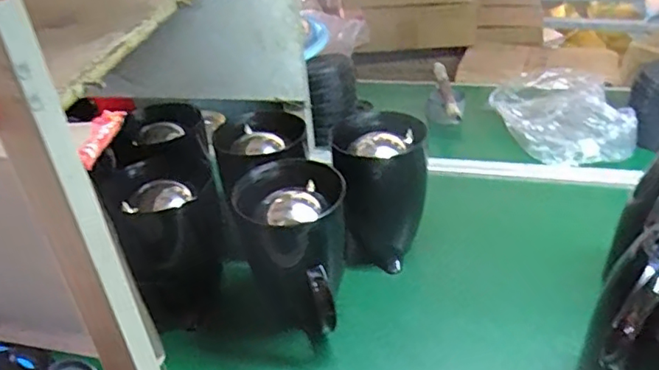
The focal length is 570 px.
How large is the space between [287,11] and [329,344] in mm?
543

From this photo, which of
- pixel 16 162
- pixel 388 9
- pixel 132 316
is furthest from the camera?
pixel 388 9

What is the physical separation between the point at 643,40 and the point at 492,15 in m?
0.913

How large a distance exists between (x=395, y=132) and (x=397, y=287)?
0.696ft

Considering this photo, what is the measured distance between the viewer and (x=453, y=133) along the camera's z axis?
1.221 metres

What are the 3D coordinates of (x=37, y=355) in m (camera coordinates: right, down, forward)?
(-0.334, 0.195, 0.655)

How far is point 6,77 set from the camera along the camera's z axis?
1.294 ft

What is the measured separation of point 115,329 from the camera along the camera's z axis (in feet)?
1.784

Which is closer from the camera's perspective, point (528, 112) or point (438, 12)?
point (528, 112)

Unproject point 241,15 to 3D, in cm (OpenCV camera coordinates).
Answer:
(-14.6, -28.0, 94.8)

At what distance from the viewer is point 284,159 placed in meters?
0.716

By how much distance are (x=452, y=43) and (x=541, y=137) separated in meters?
0.870

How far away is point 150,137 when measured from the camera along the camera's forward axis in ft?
2.705

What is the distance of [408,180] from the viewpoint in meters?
0.762

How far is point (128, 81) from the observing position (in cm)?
103.0

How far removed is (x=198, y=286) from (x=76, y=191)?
0.309 meters

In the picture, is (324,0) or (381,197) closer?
(381,197)

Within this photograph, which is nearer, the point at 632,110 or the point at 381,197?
the point at 381,197

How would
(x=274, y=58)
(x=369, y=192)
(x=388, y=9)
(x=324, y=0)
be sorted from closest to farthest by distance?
(x=369, y=192), (x=274, y=58), (x=388, y=9), (x=324, y=0)

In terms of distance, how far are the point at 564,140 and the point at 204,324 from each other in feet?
2.203

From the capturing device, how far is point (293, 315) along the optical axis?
2.364 feet

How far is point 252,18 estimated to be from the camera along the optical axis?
3.102ft

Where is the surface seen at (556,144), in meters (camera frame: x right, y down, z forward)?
(0.392, -0.071, 0.990)
